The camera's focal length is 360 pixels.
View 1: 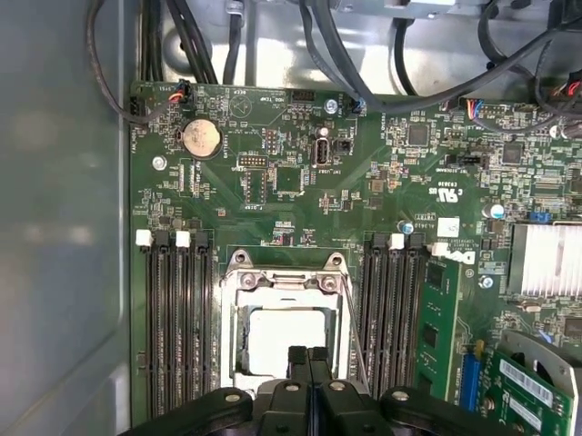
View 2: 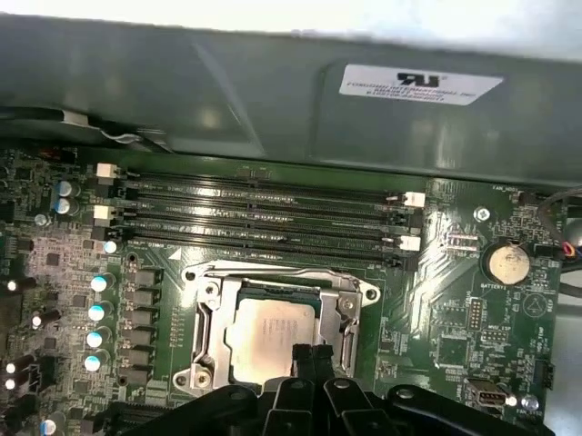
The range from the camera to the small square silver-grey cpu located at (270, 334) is 18.0 centimetres.
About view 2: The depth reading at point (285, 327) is 17.9 centimetres.
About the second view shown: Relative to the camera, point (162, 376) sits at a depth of 18.9 centimetres.
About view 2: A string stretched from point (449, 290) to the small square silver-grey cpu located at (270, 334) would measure 9.4 centimetres.
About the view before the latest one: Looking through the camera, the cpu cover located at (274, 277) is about 20.4 centimetres away.
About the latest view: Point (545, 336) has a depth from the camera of 18.4 centimetres.
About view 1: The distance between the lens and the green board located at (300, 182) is 20.6 centimetres.
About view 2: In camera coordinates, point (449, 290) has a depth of 18.5 centimetres.
